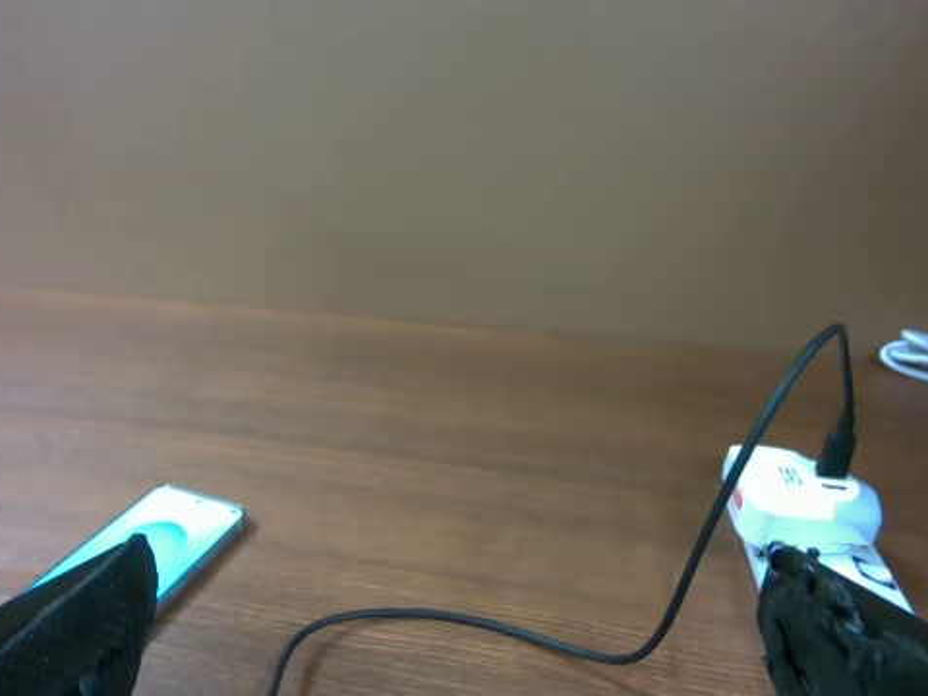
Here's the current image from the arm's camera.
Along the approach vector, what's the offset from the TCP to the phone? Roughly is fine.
21 cm
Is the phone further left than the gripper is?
Yes
